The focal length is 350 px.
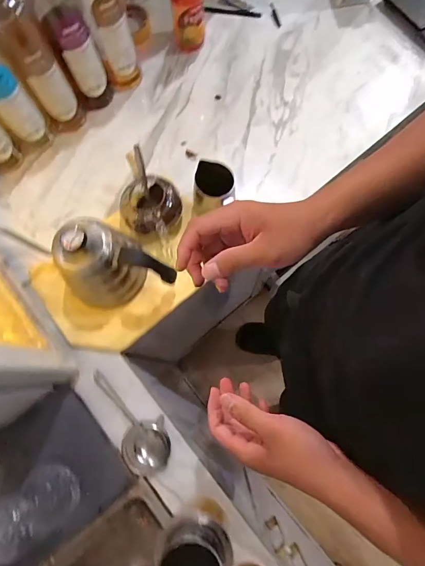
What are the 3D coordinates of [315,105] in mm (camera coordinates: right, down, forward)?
(195, -336, 672)

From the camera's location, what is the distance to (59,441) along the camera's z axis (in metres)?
0.56

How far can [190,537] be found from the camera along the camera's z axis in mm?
391

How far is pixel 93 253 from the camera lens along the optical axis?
488 millimetres

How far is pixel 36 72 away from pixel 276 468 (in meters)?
0.64

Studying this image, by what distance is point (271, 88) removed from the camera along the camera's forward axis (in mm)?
676

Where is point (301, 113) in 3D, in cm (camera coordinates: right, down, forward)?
(16.9, -32.1, 67.3)

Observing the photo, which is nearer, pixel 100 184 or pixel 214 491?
pixel 214 491

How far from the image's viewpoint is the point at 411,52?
2.293 ft

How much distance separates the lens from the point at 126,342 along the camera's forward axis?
1.872 feet

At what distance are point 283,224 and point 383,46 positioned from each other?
647mm

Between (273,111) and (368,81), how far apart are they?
0.638ft

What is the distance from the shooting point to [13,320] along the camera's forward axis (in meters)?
0.50

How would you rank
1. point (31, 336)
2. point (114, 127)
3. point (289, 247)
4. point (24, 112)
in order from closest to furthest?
point (289, 247)
point (31, 336)
point (24, 112)
point (114, 127)

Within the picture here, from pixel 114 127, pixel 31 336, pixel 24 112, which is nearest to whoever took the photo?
pixel 31 336

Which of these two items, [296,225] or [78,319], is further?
[78,319]

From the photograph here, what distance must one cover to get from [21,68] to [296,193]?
19.28 inches

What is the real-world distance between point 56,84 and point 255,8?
0.44 meters

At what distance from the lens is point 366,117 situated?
2.176 feet

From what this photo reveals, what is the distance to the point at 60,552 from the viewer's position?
51.0 cm

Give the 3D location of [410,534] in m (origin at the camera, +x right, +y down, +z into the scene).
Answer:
(0.168, 0.214, 0.301)

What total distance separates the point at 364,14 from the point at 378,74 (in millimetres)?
150

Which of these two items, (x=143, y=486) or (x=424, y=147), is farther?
(x=143, y=486)
